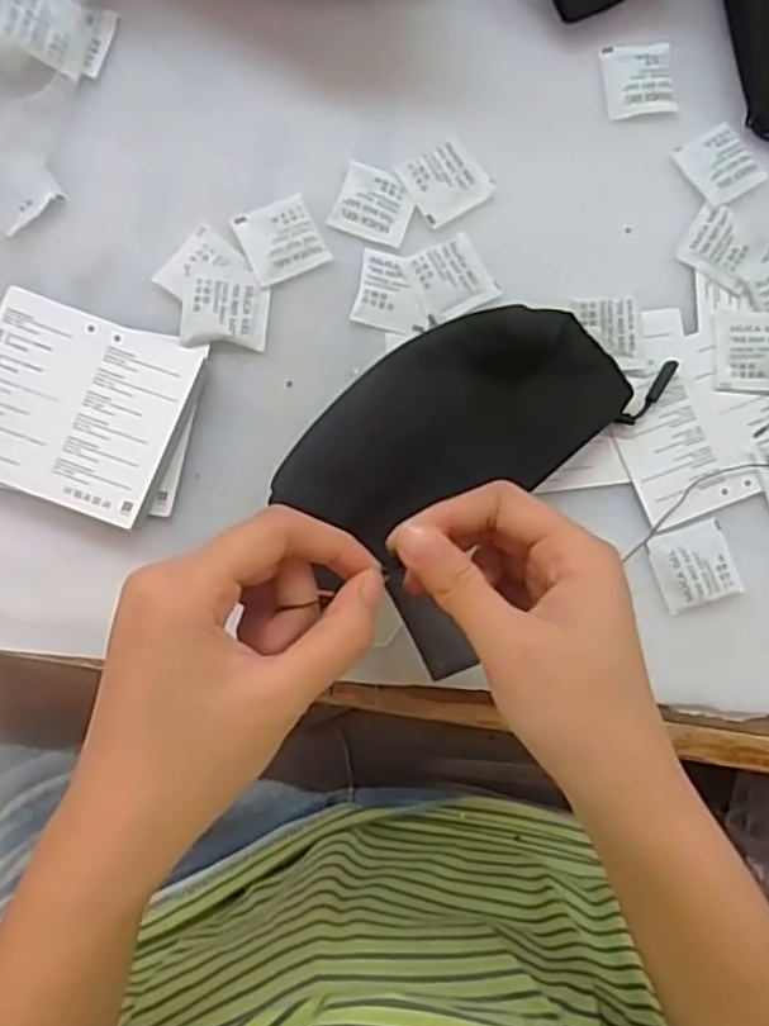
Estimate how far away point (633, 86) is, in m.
0.434
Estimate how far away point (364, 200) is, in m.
0.413
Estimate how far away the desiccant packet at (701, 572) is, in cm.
40.1
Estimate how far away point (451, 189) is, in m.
0.418
